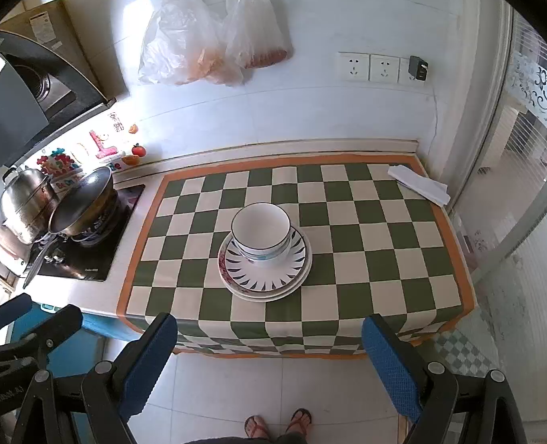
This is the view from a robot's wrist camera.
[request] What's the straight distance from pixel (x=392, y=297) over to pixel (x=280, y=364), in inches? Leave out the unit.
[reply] 36.2
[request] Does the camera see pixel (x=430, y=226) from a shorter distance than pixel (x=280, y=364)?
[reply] yes
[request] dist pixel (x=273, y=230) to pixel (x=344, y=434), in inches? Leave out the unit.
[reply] 45.7
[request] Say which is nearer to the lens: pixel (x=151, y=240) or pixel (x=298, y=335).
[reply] pixel (x=298, y=335)
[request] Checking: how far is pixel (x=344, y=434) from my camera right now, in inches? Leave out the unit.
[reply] 33.6
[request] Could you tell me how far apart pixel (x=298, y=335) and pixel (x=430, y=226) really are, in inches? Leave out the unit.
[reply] 17.9
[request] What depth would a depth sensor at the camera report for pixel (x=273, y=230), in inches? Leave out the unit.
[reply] 19.0
